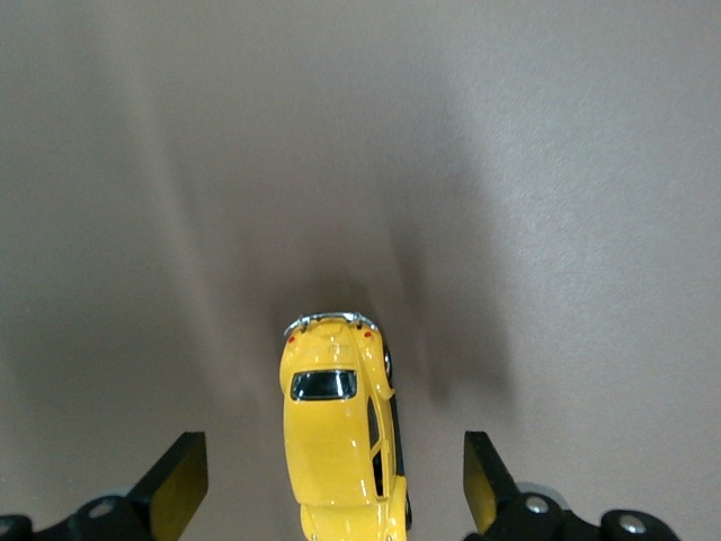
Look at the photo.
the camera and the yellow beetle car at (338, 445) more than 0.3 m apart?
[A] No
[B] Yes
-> [A] No
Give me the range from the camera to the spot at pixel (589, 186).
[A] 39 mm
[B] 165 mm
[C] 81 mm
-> [B] 165 mm
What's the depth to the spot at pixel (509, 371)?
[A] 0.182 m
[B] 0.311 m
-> [A] 0.182 m
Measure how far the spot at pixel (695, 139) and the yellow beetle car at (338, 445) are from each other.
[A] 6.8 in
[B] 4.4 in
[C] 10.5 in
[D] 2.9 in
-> [A] 6.8 in
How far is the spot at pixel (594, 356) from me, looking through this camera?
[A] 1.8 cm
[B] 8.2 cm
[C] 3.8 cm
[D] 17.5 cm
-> [D] 17.5 cm
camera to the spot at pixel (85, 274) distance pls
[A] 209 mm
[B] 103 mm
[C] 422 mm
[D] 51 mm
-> [A] 209 mm
